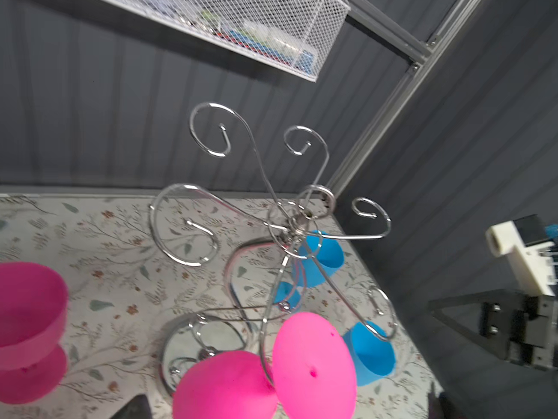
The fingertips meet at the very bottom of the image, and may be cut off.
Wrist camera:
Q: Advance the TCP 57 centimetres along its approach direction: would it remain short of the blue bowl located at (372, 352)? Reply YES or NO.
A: NO
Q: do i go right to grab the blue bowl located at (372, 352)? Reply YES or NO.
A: YES
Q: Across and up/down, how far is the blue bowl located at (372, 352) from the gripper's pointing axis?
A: right by 14.1 centimetres, down by 28.1 centimetres
